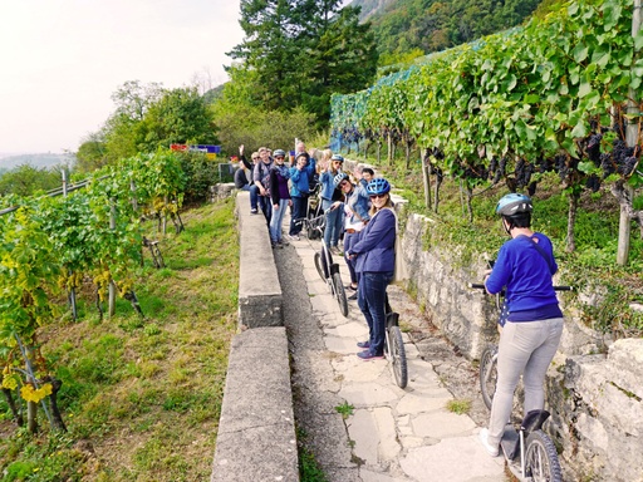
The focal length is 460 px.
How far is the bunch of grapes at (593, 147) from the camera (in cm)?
388.0
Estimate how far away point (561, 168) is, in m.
4.254
